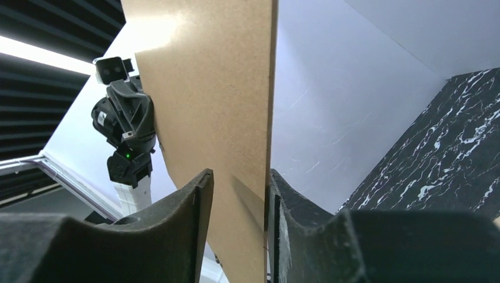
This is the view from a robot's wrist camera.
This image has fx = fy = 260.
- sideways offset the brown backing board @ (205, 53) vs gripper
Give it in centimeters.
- left 1.7 cm
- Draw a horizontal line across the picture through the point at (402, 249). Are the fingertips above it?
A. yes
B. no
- A
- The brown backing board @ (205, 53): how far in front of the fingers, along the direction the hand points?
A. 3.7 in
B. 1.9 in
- B
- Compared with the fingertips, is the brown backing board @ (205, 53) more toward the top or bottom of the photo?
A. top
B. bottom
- A
